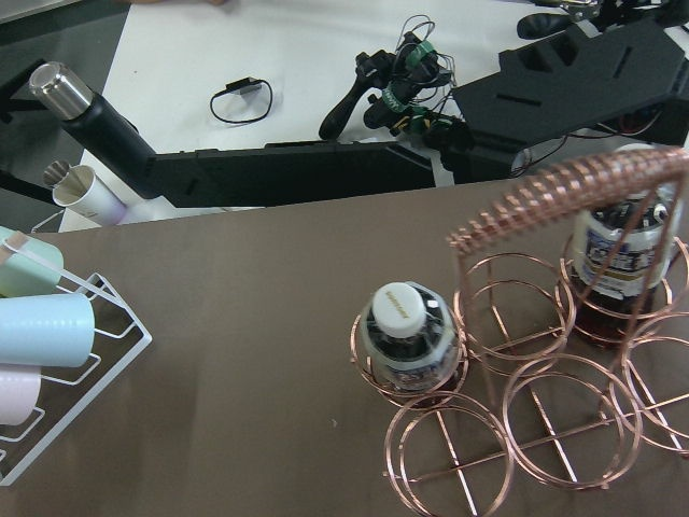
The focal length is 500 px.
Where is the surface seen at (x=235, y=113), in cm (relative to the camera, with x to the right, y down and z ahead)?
(-18.5, -25.0, 84.6)

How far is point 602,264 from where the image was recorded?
365mm

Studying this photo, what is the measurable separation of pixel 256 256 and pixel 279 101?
354mm

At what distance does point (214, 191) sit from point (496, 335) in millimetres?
428

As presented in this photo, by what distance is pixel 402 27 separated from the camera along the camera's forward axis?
2.758ft

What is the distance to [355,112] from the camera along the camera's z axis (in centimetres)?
75.2

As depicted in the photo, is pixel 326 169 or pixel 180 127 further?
pixel 180 127

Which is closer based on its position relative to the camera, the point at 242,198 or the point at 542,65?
the point at 542,65

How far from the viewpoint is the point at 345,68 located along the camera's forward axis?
32.72 inches

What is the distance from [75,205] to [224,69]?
14.20 inches

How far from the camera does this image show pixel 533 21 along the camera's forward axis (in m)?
0.719

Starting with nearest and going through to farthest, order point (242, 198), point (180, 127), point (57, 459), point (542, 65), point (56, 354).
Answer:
point (56, 354) → point (57, 459) → point (542, 65) → point (242, 198) → point (180, 127)

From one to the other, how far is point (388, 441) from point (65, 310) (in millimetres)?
307

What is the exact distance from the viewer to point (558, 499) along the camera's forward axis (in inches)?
16.50

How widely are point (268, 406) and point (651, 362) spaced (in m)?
0.363

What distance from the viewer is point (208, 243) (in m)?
0.619

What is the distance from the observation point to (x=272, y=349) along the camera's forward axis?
538 mm

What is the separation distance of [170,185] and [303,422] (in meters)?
0.400

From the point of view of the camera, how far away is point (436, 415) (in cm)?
47.0

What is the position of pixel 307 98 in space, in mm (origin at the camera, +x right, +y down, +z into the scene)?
(-62, -267, 821)

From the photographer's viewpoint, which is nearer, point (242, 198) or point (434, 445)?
point (434, 445)

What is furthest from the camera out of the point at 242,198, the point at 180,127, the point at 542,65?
the point at 180,127

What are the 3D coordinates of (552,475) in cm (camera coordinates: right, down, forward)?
(17.8, 18.3, 42.8)
